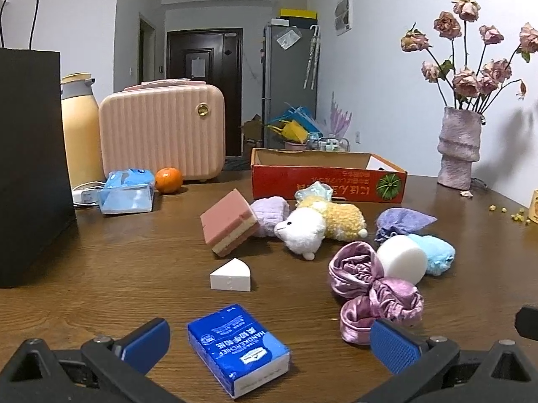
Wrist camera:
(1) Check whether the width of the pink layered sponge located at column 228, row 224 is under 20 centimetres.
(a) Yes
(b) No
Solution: (a)
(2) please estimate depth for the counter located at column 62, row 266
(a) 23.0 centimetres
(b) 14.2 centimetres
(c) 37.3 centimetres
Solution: (c)
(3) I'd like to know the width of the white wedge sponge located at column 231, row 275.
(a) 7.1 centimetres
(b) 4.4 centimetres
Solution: (b)
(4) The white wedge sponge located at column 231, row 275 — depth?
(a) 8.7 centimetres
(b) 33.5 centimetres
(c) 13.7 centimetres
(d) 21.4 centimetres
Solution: (b)
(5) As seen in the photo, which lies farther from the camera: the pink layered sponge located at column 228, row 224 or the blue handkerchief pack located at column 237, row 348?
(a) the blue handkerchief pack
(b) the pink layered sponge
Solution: (b)
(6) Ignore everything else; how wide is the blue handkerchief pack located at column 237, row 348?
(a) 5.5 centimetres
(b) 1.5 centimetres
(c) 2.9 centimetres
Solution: (a)
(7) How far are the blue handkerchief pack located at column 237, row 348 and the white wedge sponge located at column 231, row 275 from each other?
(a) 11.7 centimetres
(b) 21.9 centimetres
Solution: (a)
